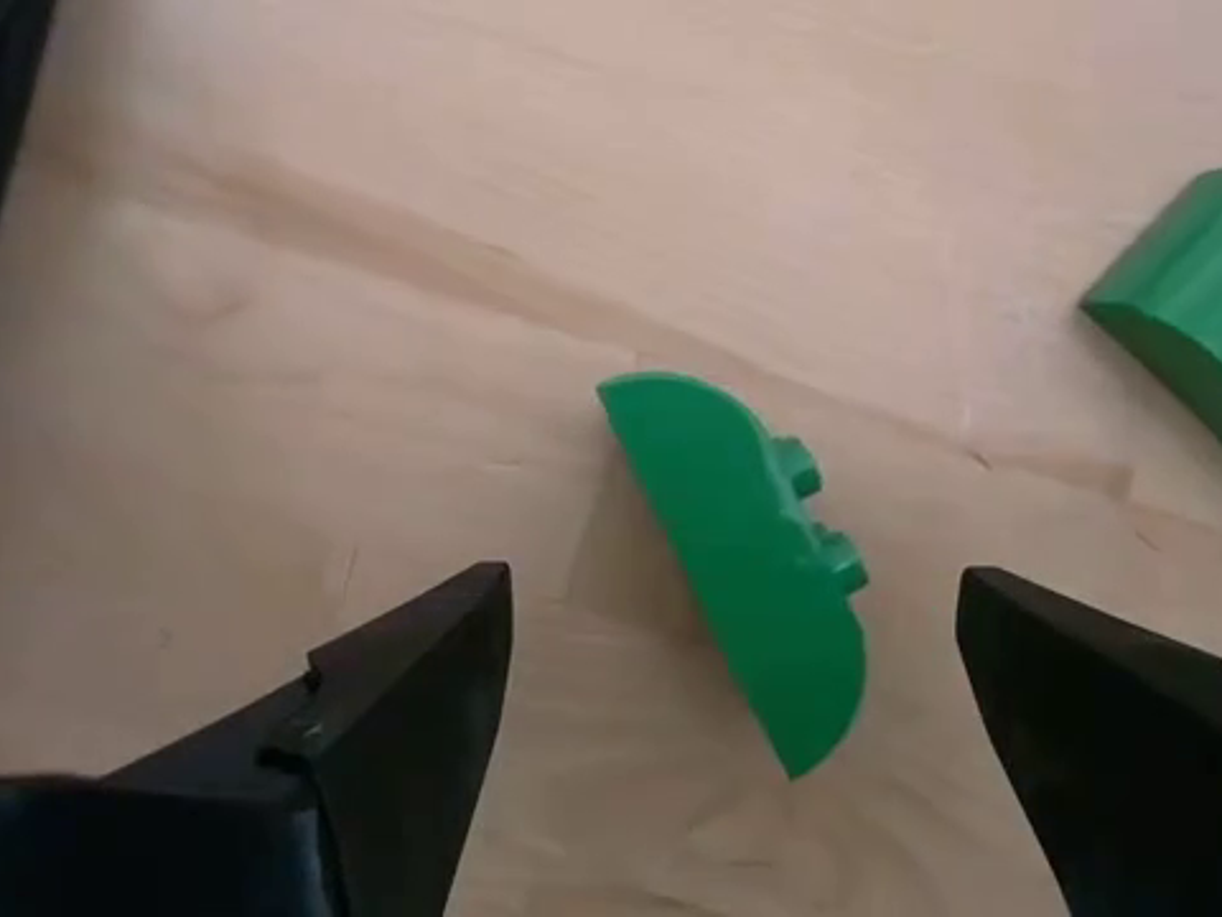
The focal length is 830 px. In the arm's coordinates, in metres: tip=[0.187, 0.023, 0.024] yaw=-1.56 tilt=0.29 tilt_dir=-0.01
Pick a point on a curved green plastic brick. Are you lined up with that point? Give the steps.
Curved green plastic brick: at (752, 566)
Going straight down, the gripper lands at: (719, 586)
Error right in the picture ≈ 0.004 m
Error up in the picture ≈ 0.003 m
Picture right, in the arm's axes = (cos(yaw), sin(yaw)) = (cos(-1.56), sin(-1.56)) = (0.011, -1.000)
Picture up, in the arm's axes = (-sin(yaw), cos(yaw)) = (1.000, 0.011)
Move = error right × picture right + error up × picture up = 0.004 × (0.011, -1.000) + 0.003 × (1.000, 0.011) = (0.003, -0.004) m
Target = tip + move = (0.187, 0.023) + (0.003, -0.004) = (0.190, 0.019) m
Distance to move = √(0.003² + (-0.004)²) = 0.005 m
Lined up (within 0.02 m)? 0.005 < 0.02, so yes
